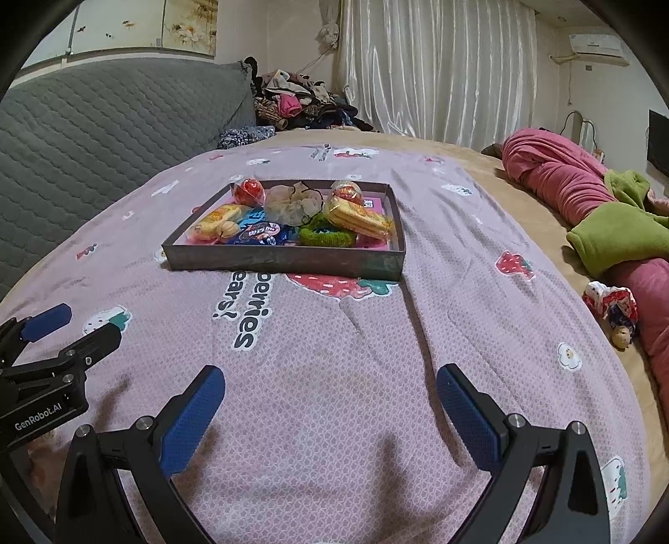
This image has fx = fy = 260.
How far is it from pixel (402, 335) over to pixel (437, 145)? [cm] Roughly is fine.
136 cm.

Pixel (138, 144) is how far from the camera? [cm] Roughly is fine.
59 cm.

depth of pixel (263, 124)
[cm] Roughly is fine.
147 cm.

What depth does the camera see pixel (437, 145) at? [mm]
1145 mm.

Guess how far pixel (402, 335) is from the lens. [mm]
201 mm.

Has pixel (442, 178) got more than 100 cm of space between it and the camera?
No.

